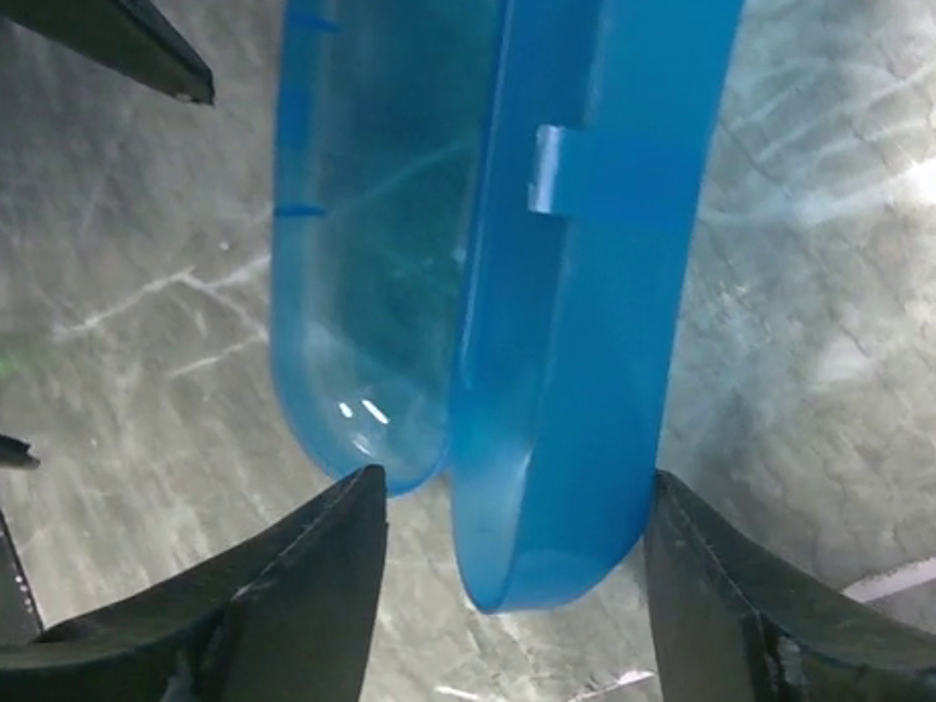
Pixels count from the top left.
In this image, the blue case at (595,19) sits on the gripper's right.
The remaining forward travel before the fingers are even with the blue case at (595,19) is 22 millimetres.
